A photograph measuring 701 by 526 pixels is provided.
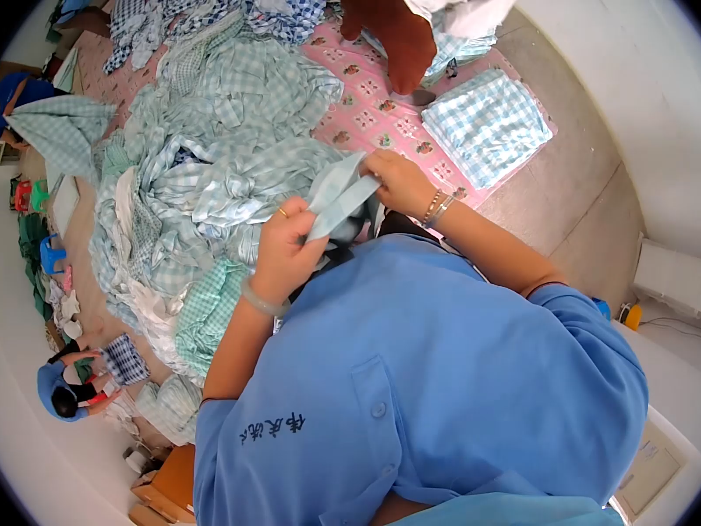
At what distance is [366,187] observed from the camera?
0.349m

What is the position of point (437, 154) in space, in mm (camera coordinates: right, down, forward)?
(440, -549, 1235)

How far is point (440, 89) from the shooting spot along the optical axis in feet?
4.083

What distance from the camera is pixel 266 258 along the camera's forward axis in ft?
0.900

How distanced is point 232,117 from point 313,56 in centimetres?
55.7

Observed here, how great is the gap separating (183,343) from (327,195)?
1.048 metres

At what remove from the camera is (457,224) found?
0.337m

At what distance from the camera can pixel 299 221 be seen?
27.2 cm

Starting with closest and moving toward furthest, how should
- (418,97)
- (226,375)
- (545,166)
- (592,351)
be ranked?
(592,351), (226,375), (418,97), (545,166)

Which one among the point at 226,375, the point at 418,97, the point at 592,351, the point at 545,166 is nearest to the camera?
the point at 592,351

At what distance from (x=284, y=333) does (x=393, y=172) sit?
24.5 centimetres

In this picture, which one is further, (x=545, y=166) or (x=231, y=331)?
(x=545, y=166)

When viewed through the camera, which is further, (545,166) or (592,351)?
(545,166)

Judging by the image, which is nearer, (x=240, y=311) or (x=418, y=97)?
(x=240, y=311)

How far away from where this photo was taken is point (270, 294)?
0.949 ft

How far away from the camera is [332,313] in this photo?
26.1cm

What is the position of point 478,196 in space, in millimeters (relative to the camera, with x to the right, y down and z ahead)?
(654, -343, 1237)

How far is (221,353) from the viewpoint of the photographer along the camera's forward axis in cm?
30.5

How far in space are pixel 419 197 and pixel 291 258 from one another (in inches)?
7.48

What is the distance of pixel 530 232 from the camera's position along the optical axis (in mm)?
1466

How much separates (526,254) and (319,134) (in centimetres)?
118.8

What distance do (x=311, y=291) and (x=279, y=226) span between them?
0.439 ft

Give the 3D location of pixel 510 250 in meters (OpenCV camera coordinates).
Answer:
(0.211, -0.017, 0.311)
